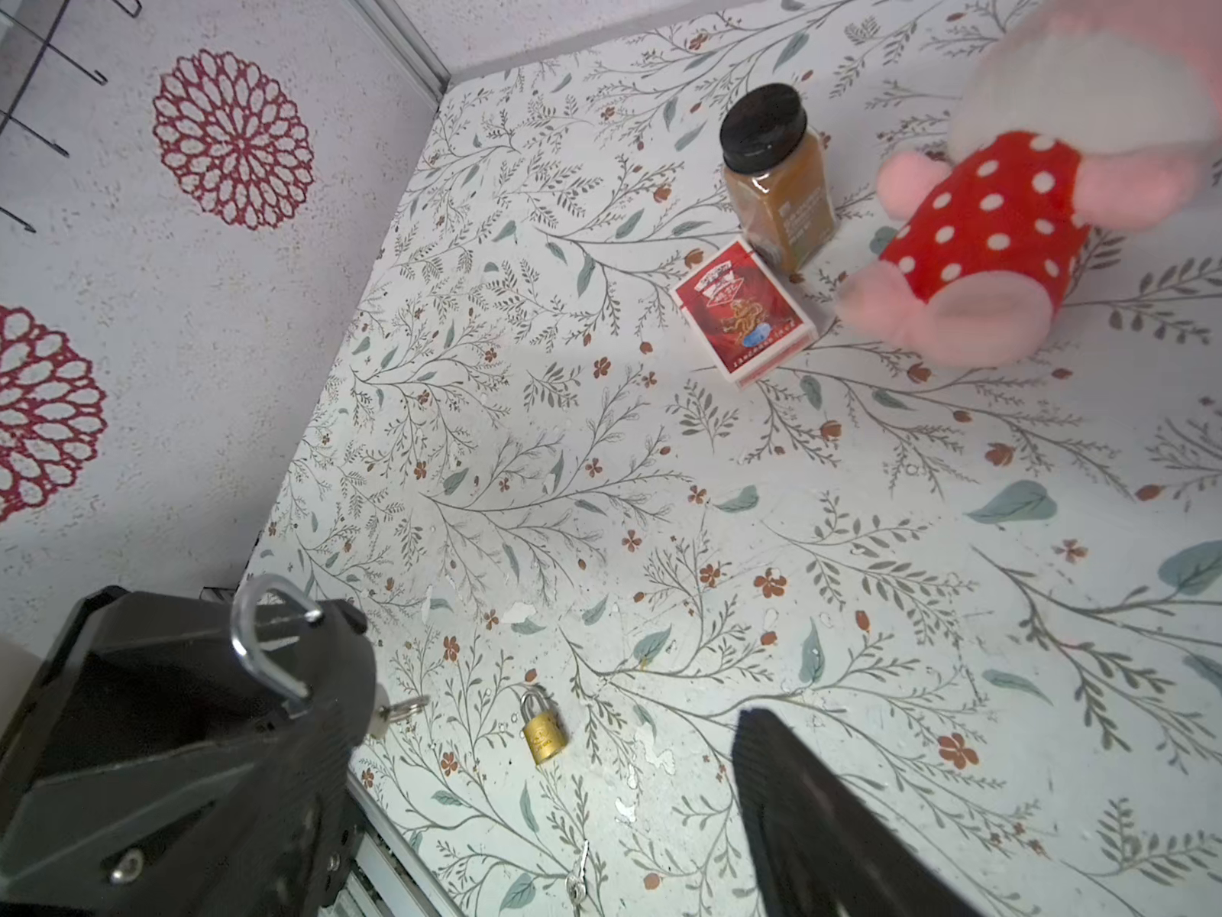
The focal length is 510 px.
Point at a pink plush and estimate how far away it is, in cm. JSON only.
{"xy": [1104, 100], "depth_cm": 21.9}
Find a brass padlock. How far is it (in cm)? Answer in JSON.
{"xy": [544, 733], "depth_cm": 34.6}
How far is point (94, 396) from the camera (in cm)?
55.0
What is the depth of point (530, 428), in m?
0.44
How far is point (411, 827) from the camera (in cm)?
39.6
